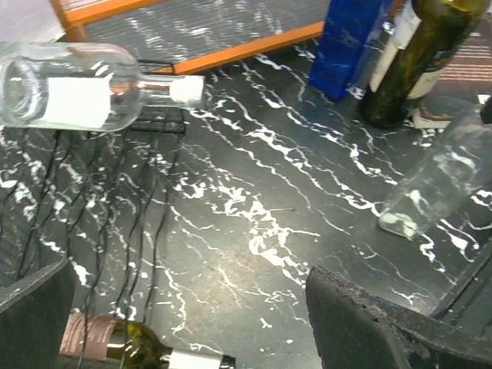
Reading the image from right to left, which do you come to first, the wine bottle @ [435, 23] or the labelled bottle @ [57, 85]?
The wine bottle
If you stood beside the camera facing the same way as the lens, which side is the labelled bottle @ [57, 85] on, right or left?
Left
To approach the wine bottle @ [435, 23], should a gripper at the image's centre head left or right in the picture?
Right
